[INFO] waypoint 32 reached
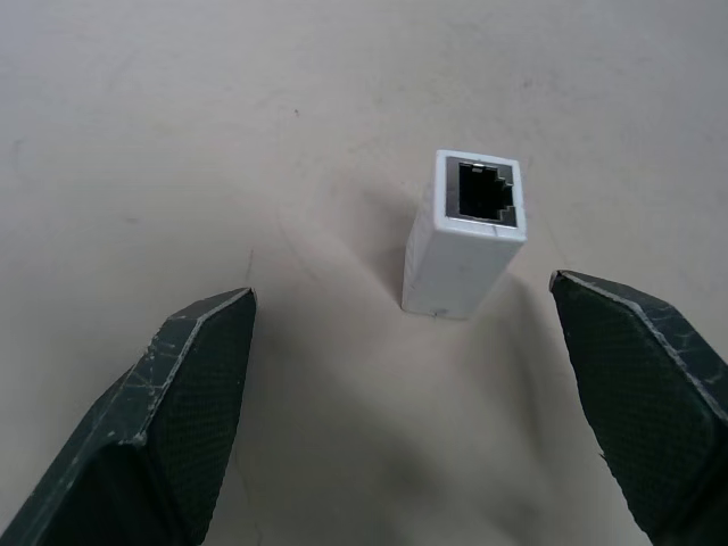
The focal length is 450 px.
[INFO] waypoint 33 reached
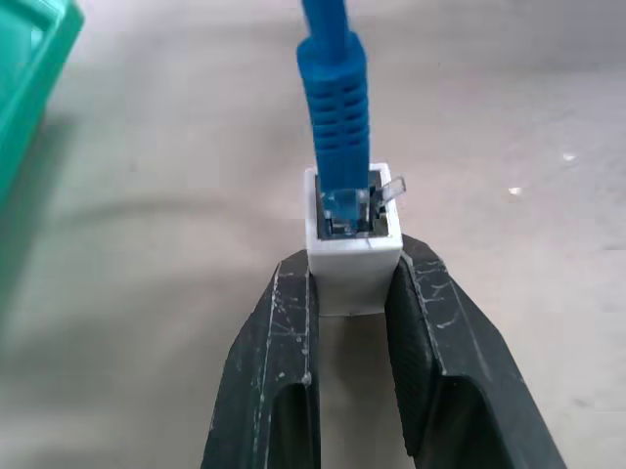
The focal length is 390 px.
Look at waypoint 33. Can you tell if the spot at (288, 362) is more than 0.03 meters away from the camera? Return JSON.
{"value": true}
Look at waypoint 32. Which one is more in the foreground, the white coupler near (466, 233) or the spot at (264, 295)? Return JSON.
{"value": "white coupler near (466, 233)"}
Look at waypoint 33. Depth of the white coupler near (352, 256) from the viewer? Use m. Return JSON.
{"value_m": 0.075}
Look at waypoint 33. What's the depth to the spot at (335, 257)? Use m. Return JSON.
{"value_m": 0.076}
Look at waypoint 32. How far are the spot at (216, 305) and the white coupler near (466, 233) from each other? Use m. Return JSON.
{"value_m": 0.047}
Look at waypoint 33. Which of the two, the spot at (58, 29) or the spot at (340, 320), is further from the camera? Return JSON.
{"value": "spot at (58, 29)"}
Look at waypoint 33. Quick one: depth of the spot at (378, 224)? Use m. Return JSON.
{"value_m": 0.077}
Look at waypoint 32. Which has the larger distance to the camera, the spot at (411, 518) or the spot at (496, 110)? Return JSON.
{"value": "spot at (496, 110)"}
